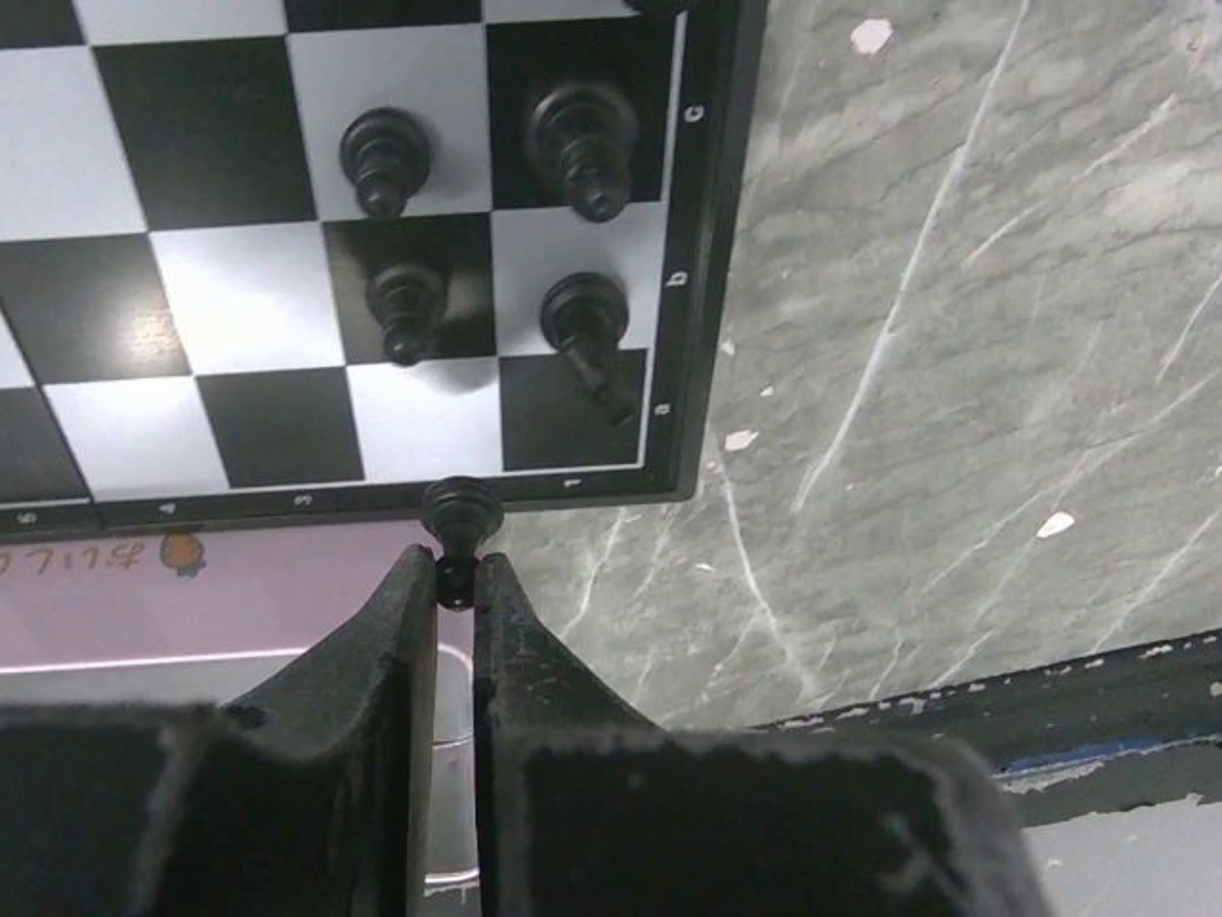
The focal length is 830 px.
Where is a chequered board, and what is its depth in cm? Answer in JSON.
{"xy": [35, 243], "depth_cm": 15.1}
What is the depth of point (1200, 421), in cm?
21.6
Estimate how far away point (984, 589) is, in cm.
25.5
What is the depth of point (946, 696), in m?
0.29
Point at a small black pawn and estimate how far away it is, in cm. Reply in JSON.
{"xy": [382, 142], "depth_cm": 13.7}
